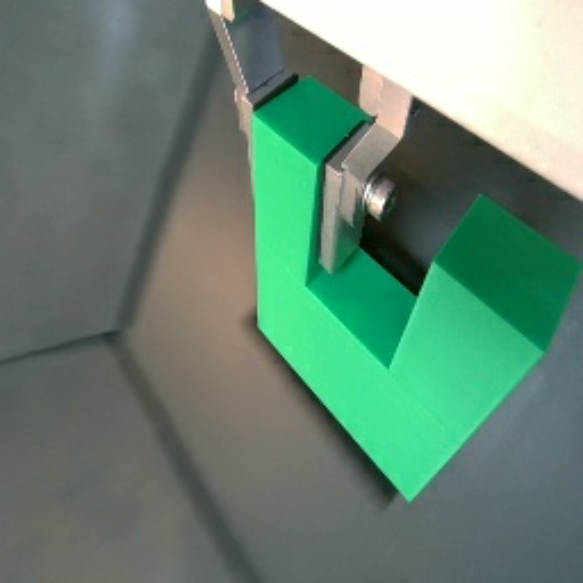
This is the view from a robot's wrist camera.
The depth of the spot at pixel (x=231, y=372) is 29.7 cm.
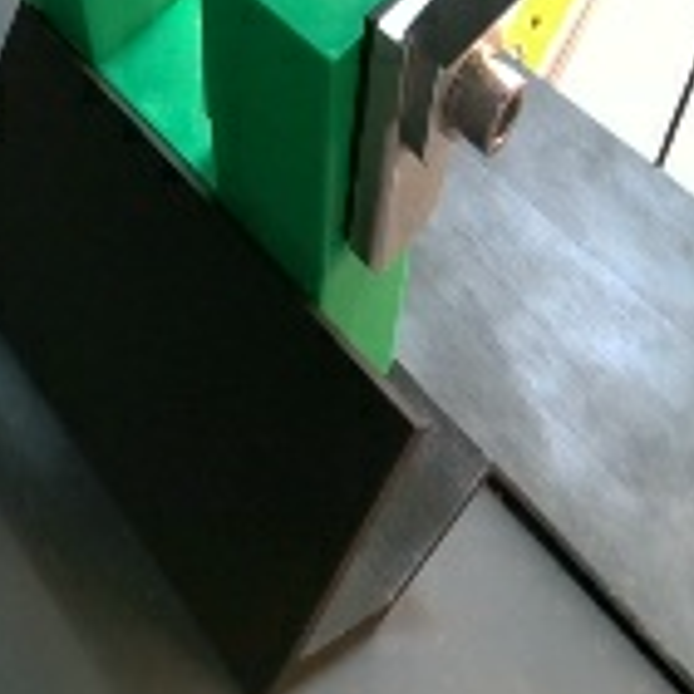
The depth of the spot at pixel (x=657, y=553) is 34.8 cm.
